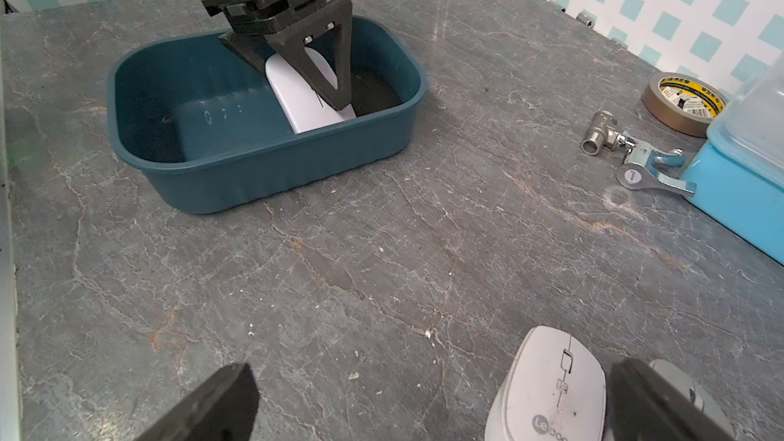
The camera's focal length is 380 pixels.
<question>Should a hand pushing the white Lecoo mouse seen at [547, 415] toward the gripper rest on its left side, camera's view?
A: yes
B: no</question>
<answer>B</answer>
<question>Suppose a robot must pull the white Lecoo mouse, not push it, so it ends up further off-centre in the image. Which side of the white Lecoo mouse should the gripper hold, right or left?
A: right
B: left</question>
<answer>A</answer>
